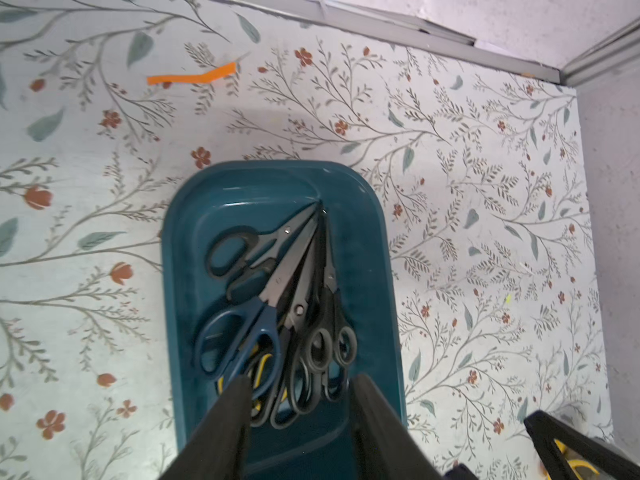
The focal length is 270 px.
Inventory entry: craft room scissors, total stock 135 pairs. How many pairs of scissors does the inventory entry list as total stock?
The inventory entry lists a total stock of 135 pairs.

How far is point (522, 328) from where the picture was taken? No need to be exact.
346 mm

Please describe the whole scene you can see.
I'm looking down at a teal tray holding a pile of scissors, some with dark handles and one with blue handles. The tray sits on a pale surface printed with leaves, branches and reddish flowers, and a thin orange strip lies above it. Dark gripper fingers reach in from the bottom edge.

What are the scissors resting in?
The scissors are resting in a teal tray with rounded corners.

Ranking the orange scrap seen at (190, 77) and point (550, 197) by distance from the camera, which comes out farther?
point (550, 197)

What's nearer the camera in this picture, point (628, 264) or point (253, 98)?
point (253, 98)

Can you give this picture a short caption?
Several pairs of scissors lie together in a teal tray on a floral-patterned surface.

